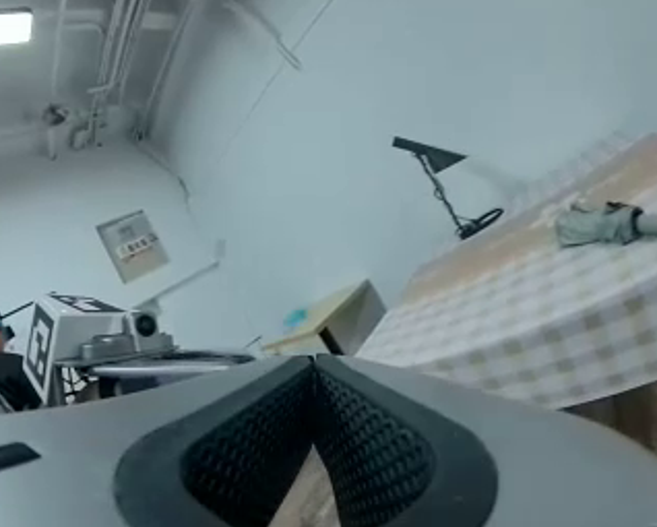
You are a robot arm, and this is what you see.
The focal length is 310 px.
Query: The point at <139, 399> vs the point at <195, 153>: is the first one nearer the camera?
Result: yes
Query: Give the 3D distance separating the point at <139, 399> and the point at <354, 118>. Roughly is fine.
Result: 171 centimeters
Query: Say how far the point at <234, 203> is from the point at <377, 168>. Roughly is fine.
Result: 130 centimeters
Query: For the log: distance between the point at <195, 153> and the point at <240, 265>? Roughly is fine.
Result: 107 centimeters
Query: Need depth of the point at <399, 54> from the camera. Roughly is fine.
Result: 128 centimeters
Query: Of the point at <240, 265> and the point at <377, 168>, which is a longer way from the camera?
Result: the point at <240, 265>
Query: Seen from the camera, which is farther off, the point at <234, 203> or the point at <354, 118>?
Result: the point at <234, 203>
